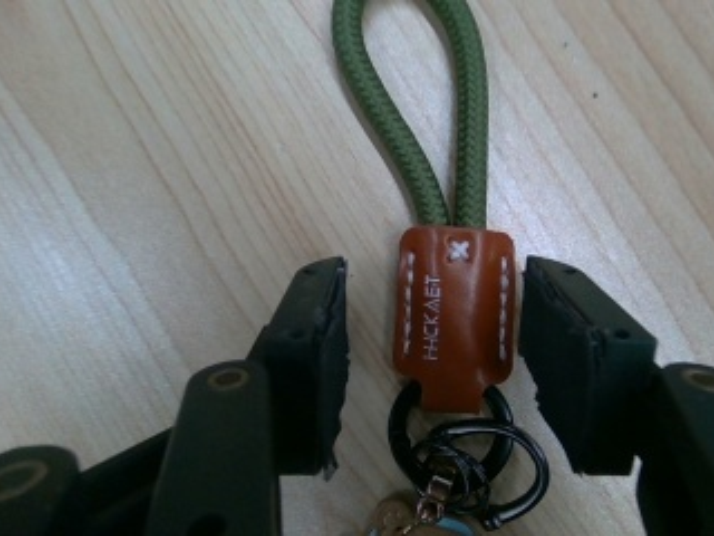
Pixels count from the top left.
| point x=686, y=110 depth | 10.9 cm |
| point x=712, y=376 depth (from camera) | 6.3 cm |
| point x=529, y=23 depth from viewpoint | 11.2 cm |
| point x=286, y=324 depth from viewpoint | 7.4 cm |
| lens-to-point x=101, y=117 distance | 11.9 cm |
